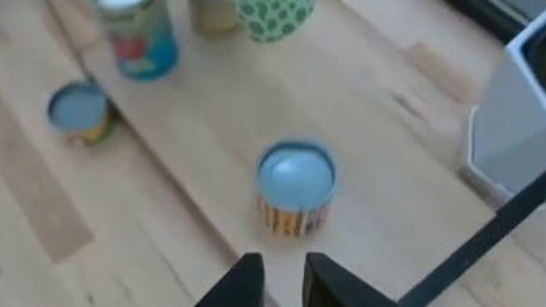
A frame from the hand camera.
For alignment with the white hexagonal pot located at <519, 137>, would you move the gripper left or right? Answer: I'd say right.
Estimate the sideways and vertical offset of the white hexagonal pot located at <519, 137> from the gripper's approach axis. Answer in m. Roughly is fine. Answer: Move the gripper 0.21 metres to the right and 0.03 metres down.
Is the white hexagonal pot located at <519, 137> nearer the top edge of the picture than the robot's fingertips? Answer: Yes.
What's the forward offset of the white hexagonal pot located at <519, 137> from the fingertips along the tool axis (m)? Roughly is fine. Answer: Approximately 0.27 metres.
